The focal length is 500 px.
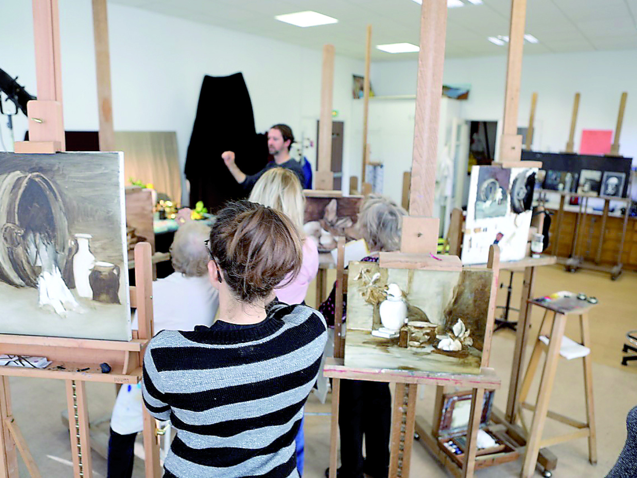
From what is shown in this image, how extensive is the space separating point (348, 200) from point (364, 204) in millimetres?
645

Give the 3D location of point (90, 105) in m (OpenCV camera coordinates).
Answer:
(-1.87, -1.09, 4.07)

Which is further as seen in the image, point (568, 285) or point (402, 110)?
point (402, 110)

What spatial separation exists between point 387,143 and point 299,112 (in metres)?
1.53

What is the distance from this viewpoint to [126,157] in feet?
14.3

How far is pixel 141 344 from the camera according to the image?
4.90 feet

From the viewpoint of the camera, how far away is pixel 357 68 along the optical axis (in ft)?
24.7

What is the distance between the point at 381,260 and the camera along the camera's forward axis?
60.4 inches

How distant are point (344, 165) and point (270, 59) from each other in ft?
7.14

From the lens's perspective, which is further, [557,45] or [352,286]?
[557,45]

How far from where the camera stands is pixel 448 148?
269 inches

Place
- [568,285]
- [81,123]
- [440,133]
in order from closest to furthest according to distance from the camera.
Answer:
1. [81,123]
2. [568,285]
3. [440,133]

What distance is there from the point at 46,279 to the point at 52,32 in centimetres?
71

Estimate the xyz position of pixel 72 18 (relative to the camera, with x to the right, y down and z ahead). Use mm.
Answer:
(-1916, -1721, 3875)

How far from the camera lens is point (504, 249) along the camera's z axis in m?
2.30

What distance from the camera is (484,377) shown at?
5.15ft

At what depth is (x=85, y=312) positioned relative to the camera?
1.51 metres

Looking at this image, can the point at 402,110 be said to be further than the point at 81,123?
Yes

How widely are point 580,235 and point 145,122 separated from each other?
5.18m

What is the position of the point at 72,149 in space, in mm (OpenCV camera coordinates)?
(-1921, -701, 3879)

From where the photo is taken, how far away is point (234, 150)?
16.0 feet

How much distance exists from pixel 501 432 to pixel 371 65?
6.63 metres

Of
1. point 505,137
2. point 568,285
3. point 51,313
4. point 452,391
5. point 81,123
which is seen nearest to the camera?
point 51,313
